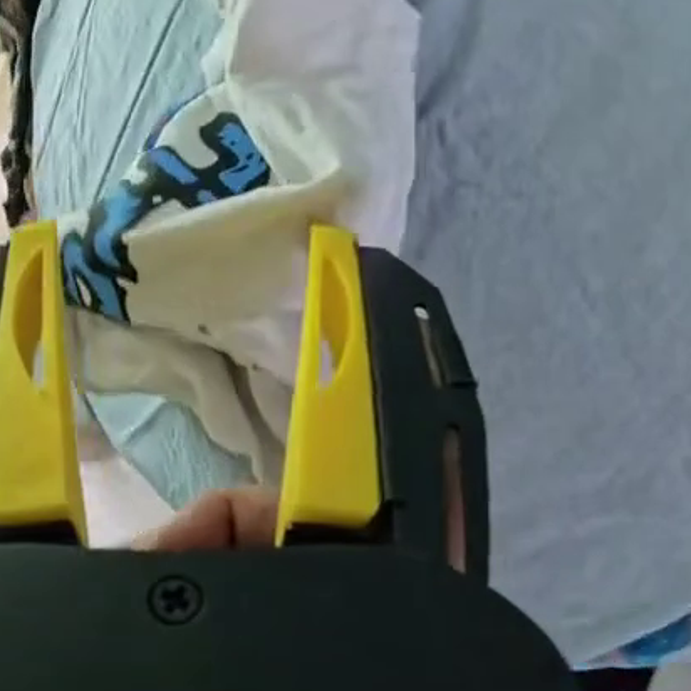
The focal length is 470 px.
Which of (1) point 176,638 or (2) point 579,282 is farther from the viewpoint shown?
(2) point 579,282

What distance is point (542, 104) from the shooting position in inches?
8.91

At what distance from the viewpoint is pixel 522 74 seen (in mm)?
227

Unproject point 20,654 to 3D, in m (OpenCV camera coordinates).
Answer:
(-0.031, 0.037, 0.038)

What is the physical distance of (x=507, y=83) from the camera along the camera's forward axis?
0.23m

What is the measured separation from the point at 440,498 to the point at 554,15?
10.03 inches

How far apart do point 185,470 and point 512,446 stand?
0.33 meters

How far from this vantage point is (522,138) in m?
0.24

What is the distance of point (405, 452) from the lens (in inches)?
3.09

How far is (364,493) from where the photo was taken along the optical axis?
0.237 ft

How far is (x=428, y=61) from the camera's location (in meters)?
0.26

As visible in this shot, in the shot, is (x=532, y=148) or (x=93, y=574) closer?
(x=93, y=574)

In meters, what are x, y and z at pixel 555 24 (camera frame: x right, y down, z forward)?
(0.128, -0.158, 0.210)

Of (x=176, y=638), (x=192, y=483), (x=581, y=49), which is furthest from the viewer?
(x=192, y=483)

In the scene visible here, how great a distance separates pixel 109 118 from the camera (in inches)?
20.30

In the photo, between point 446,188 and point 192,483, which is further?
point 192,483

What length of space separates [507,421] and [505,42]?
0.20 m

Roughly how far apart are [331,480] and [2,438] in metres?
0.05

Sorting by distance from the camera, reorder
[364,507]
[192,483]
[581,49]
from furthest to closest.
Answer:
[192,483] > [581,49] > [364,507]

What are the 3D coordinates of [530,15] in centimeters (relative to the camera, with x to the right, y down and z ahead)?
(11.6, -16.5, 21.3)

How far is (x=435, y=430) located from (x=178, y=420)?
1.389 feet

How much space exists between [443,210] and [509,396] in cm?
11.0

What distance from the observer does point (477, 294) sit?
0.27 m
